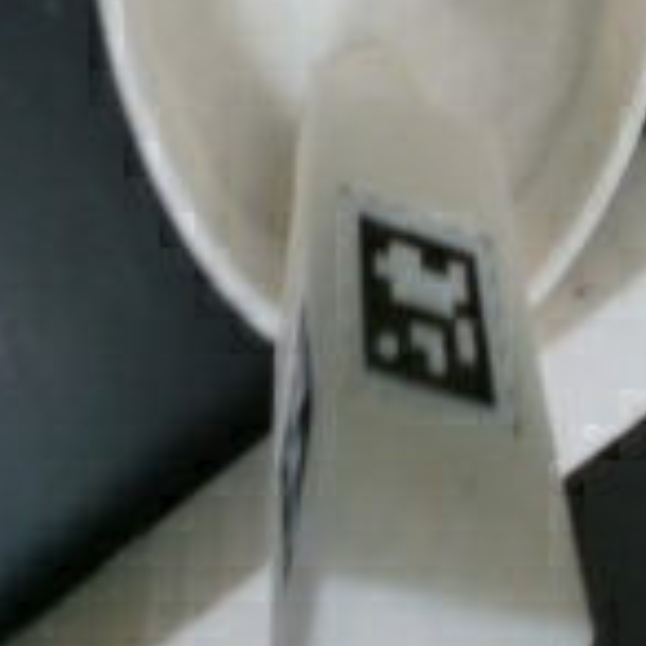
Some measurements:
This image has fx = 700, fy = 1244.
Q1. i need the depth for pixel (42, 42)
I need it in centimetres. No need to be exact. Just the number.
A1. 15

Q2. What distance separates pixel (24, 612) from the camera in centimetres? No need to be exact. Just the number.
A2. 19

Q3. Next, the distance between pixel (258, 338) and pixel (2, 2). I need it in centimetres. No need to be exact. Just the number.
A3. 7

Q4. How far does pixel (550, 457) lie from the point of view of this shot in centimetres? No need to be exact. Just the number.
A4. 10

